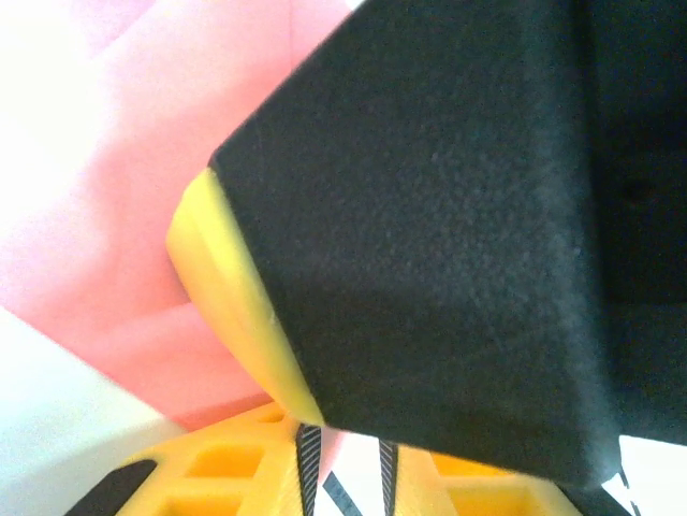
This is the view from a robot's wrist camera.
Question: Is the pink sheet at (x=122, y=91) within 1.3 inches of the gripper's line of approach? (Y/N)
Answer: N

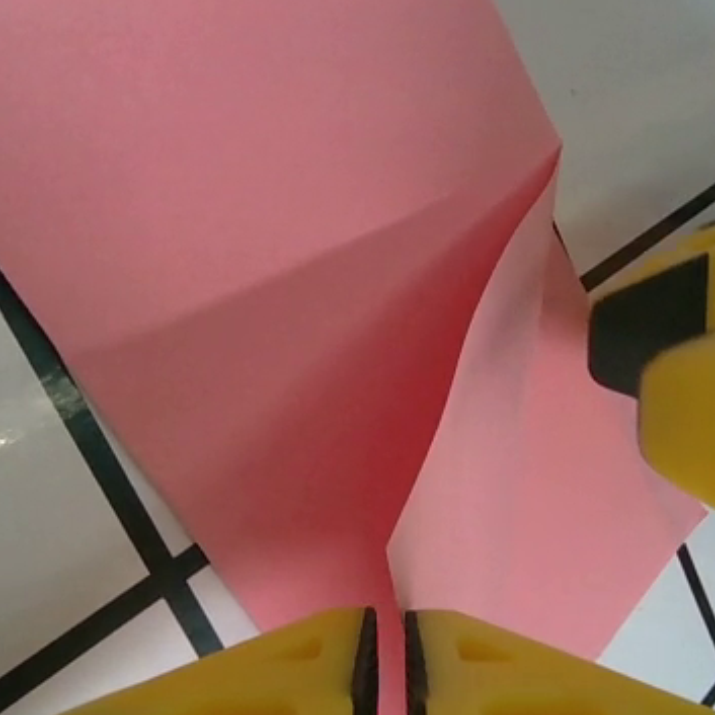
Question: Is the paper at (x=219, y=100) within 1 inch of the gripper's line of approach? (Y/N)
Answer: N

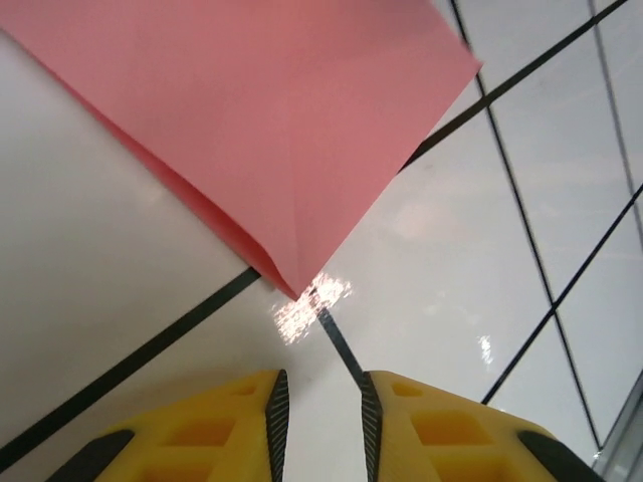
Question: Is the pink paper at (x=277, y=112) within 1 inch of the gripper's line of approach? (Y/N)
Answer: N

